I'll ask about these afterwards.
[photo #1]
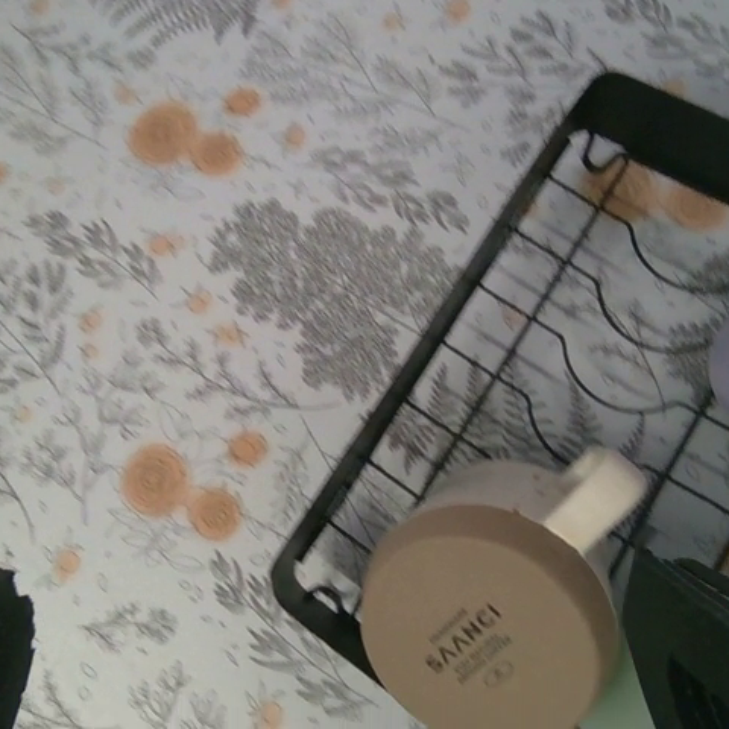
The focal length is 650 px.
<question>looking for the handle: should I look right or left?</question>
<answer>right</answer>
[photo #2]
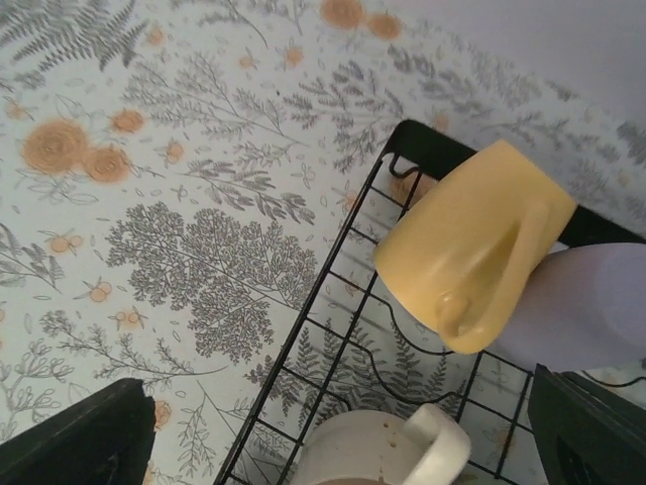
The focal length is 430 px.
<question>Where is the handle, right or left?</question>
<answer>right</answer>
